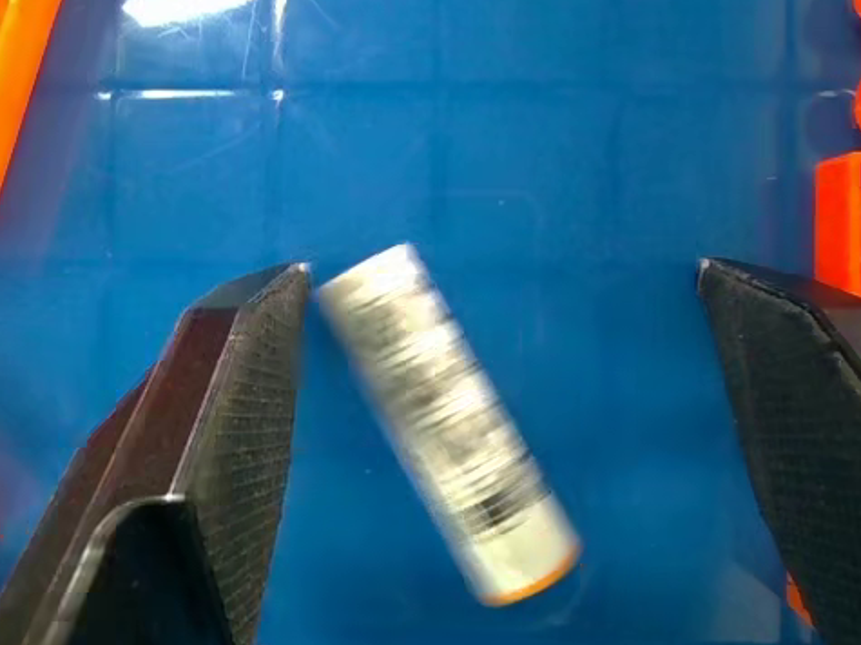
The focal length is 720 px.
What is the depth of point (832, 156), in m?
0.108
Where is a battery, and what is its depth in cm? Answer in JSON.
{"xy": [446, 423], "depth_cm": 9.8}
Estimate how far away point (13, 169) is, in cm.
11.1
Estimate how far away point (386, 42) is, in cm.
11.4
